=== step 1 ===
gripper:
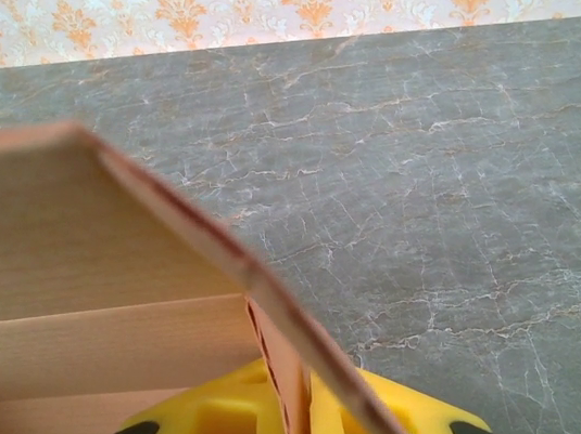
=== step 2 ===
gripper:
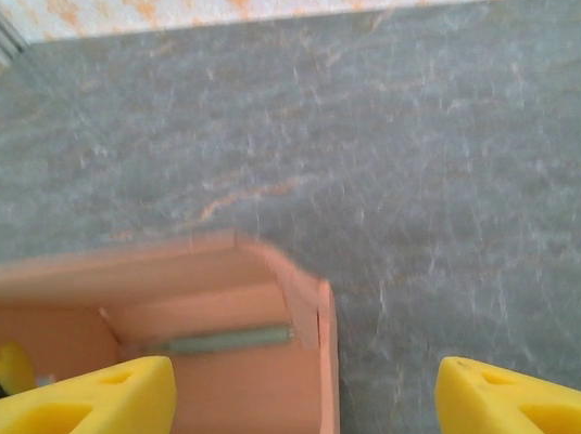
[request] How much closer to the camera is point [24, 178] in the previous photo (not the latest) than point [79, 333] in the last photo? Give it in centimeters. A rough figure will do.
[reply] 20 cm.
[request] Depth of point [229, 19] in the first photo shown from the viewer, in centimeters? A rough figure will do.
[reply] 44 cm.
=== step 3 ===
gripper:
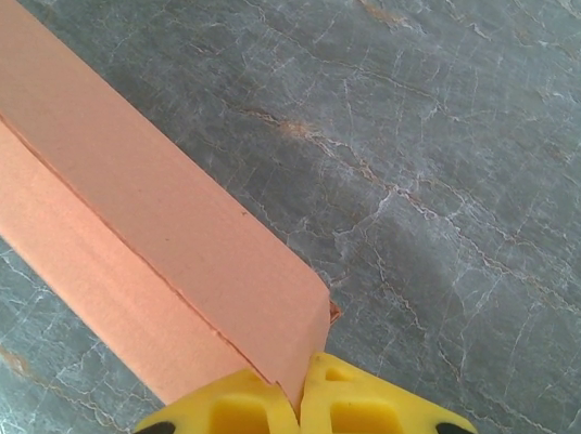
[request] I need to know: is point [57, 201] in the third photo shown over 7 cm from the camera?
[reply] Yes.
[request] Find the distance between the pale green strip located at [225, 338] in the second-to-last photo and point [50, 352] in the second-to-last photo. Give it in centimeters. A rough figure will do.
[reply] 10 cm.
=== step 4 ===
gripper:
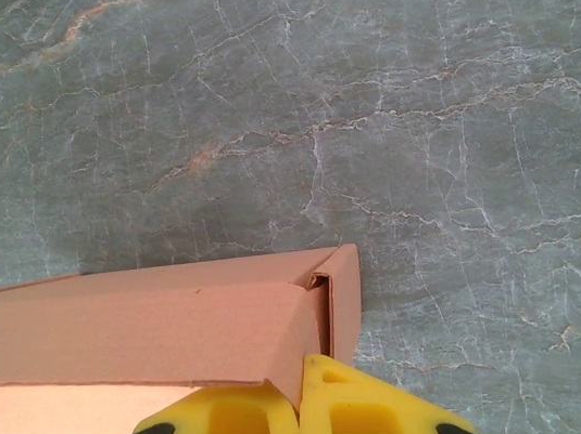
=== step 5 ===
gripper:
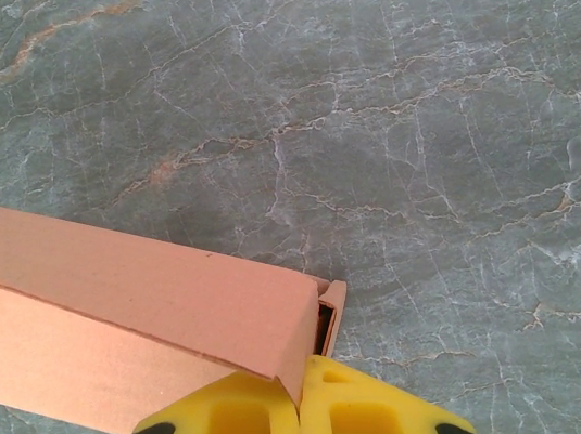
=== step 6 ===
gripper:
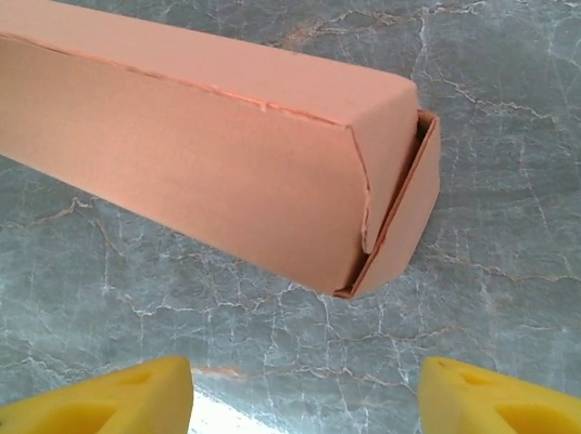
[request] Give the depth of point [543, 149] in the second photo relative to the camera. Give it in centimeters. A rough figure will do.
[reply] 29 cm.
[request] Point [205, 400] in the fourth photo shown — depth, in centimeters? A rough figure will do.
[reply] 7 cm.
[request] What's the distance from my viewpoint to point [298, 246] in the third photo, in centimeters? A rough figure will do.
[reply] 21 cm.
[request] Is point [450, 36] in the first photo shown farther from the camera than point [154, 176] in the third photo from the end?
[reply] Yes.
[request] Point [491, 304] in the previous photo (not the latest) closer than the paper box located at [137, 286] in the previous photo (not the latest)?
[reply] No.
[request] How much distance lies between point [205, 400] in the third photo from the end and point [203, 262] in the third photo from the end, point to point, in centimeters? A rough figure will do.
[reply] 16 cm.
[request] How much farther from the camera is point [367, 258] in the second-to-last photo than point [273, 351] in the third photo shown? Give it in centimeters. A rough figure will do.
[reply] 12 cm.
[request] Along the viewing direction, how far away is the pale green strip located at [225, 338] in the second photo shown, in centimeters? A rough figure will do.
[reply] 27 cm.
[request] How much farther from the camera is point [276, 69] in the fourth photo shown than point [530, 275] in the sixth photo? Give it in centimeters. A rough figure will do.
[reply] 5 cm.
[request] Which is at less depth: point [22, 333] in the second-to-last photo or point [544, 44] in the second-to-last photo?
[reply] Point [22, 333] in the second-to-last photo.
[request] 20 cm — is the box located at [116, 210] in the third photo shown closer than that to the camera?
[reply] Yes.
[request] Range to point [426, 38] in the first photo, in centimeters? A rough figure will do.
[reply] 37 cm.
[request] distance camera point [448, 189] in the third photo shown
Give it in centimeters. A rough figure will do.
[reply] 23 cm.
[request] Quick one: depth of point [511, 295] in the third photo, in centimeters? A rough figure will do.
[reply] 21 cm.
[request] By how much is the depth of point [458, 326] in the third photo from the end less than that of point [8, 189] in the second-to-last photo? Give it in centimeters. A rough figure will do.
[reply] 4 cm.
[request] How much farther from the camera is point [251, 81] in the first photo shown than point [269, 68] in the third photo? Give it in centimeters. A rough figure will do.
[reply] 14 cm.
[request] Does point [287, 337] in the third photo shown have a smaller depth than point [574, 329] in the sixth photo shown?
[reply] Yes.
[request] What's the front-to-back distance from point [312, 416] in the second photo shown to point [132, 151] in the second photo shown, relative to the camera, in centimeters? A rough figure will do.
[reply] 19 cm.
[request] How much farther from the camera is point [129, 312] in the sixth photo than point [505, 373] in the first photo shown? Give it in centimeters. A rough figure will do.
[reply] 6 cm.
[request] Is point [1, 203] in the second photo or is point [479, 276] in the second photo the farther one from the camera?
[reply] Point [1, 203] in the second photo.
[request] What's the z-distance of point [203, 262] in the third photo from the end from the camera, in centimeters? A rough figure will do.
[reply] 22 cm.
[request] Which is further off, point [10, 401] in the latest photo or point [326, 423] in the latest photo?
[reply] Point [10, 401] in the latest photo.
